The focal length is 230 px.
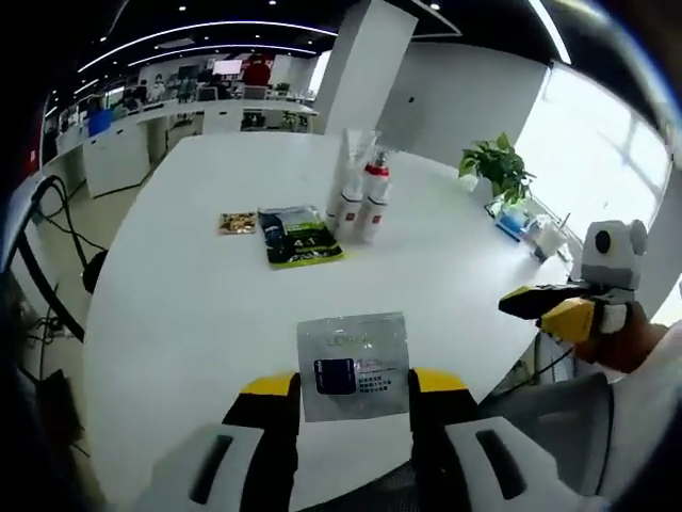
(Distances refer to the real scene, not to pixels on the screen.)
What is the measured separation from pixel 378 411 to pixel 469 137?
288.3cm

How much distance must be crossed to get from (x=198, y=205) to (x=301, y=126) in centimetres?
400.2

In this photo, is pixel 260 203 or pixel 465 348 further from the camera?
pixel 260 203

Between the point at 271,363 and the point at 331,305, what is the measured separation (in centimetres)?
10.5

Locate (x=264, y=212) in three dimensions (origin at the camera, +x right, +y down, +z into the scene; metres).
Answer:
(-0.154, -0.101, 0.372)

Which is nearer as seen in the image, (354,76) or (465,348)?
(465,348)

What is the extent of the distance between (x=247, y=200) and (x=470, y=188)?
3.854 ft

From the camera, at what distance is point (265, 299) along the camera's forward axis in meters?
0.254

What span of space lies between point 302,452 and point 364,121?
9.960 ft

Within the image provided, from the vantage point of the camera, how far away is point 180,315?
0.652 feet

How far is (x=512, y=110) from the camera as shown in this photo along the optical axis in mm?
1495

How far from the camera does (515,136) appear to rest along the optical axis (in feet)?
5.226

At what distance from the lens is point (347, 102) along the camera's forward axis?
212.4cm

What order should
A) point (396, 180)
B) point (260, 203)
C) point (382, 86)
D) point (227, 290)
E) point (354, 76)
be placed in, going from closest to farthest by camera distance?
point (227, 290) < point (260, 203) < point (396, 180) < point (354, 76) < point (382, 86)

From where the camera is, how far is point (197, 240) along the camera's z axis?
283 mm

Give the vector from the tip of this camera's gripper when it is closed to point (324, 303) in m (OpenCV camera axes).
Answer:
(-0.031, -0.009, 0.151)

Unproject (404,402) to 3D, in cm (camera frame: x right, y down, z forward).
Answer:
(2.8, 7.1, 10.3)

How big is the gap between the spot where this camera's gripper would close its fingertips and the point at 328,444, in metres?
0.115

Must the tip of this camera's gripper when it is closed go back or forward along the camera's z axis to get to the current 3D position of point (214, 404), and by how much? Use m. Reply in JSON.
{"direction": "forward", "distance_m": 0.027}

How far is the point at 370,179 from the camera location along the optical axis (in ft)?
1.101

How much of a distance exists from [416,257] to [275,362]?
0.302 m

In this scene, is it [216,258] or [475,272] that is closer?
[216,258]

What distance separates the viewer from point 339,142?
36.83 inches

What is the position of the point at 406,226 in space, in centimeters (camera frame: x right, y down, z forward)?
(12.2, -9.5, 48.2)

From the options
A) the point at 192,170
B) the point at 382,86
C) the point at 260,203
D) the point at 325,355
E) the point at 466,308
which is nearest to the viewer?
the point at 325,355

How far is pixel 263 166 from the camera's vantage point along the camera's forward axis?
0.521 m

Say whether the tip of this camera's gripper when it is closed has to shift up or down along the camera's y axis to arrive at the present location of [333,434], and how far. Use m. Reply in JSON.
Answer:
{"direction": "down", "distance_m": 0.102}
